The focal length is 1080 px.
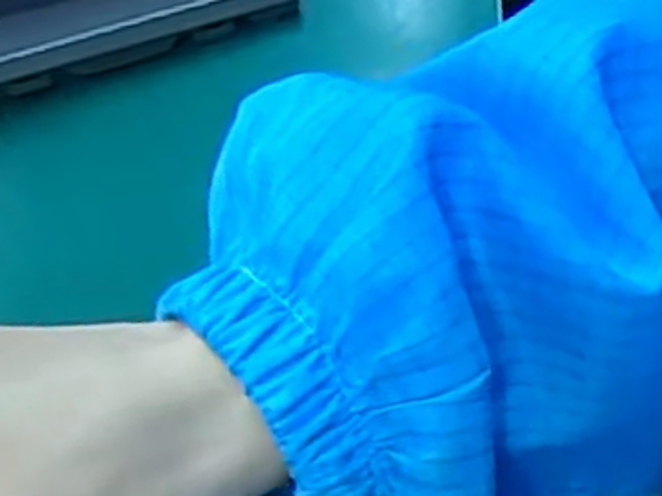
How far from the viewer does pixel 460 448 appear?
18.9 centimetres

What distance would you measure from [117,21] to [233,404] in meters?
0.229

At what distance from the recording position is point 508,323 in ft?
0.704

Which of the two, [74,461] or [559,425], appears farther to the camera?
[559,425]

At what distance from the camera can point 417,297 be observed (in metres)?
0.187

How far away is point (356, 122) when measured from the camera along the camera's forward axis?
0.203 meters

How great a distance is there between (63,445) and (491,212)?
3.43 inches

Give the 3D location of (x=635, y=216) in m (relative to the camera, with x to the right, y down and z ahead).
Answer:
(0.059, -0.006, 0.206)

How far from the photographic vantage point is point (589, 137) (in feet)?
0.687

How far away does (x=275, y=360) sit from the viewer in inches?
7.49

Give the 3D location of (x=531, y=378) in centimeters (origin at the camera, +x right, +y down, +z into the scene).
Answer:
(4.1, 2.7, 21.9)

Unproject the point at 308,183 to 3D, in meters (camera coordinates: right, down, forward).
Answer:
(-0.004, -0.012, 0.200)

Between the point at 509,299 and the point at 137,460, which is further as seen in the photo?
the point at 509,299

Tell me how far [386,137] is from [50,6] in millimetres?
230

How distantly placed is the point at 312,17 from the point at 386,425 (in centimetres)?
23.9

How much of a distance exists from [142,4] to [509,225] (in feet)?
0.744

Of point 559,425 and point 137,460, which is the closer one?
point 137,460

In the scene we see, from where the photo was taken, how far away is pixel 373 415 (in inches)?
7.61

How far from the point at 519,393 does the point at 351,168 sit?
0.061 m

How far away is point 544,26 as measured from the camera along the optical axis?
22.2cm

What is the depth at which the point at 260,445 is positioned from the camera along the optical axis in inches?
7.57
